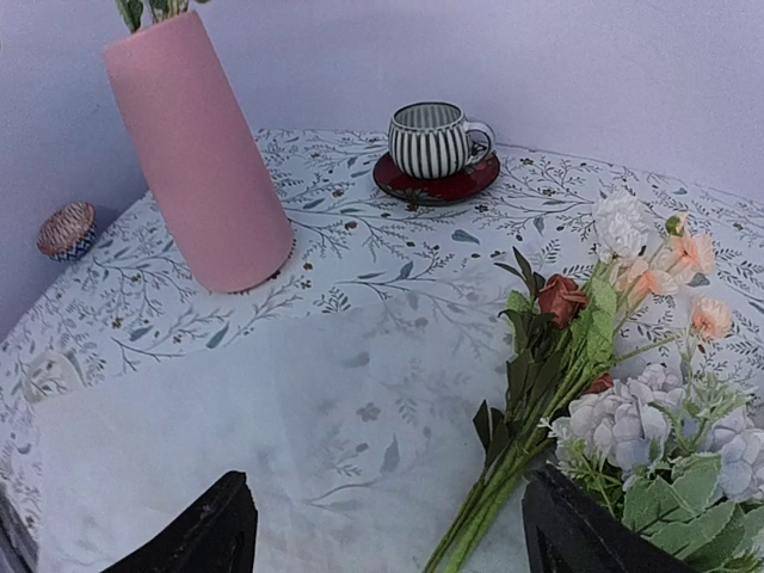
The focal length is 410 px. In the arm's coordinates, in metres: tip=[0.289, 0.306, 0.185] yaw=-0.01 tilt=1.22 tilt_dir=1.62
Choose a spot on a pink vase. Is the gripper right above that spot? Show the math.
Pink vase: pixel (205, 172)
Where the gripper would land: (432, 557)
Gap right in the picture: about -0.156 m
Gap up in the picture: about 0.260 m
Picture right, in the arm's axes = (cos(yaw), sin(yaw)) = (cos(-0.01), sin(-0.01)) = (1.000, -0.010)
Picture up, in the arm's axes = (-sin(yaw), cos(yaw)) = (0.010, 1.000)
Move = gap right * picture right + gap up * picture up = -0.156 * (1.000, -0.010) + 0.260 * (0.010, 1.000) = (-0.153, 0.262) m
New position = tip + move = (0.289, 0.306) + (-0.153, 0.262) = (0.136, 0.568) m
Distance to move = sqrt((-0.153)^2 + 0.262^2) = 0.303 m
Lined up (within 0.02 m)? 0.303 >= 0.02, so no
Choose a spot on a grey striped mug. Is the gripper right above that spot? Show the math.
Grey striped mug: pixel (427, 136)
Where the gripper would land: (432, 557)
Gap right in the picture: about 0.036 m
Gap up in the picture: about 0.390 m
Picture right, in the arm's axes = (cos(yaw), sin(yaw)) = (cos(-0.01), sin(-0.01)) = (1.000, -0.010)
Picture up, in the arm's axes = (-sin(yaw), cos(yaw)) = (0.010, 1.000)
Move = gap right * picture right + gap up * picture up = 0.036 * (1.000, -0.010) + 0.390 * (0.010, 1.000) = (0.040, 0.390) m
New position = tip + move = (0.289, 0.306) + (0.040, 0.390) = (0.329, 0.696) m
Distance to move = sqrt(0.040^2 + 0.390^2) = 0.392 m
Lined up (within 0.02 m)? 0.392 >= 0.02, so no
